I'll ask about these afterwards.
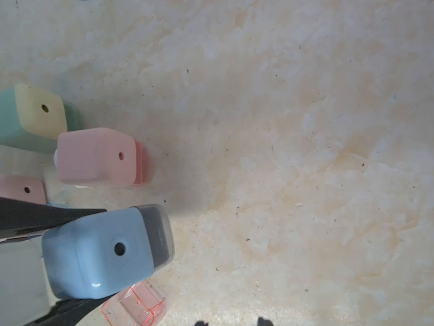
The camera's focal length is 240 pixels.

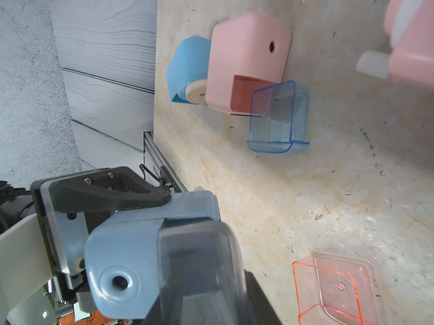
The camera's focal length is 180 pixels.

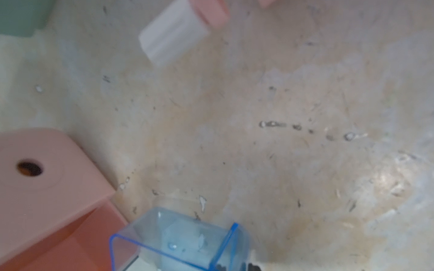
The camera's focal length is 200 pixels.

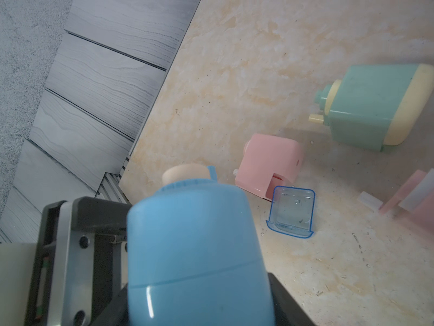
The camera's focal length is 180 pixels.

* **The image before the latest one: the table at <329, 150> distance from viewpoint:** 0.07 m
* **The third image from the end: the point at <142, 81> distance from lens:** 0.58 m
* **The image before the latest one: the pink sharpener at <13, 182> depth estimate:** 0.09 m
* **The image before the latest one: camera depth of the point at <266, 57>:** 0.07 m
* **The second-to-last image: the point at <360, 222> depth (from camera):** 0.07 m
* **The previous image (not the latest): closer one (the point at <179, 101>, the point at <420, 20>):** the point at <420, 20>
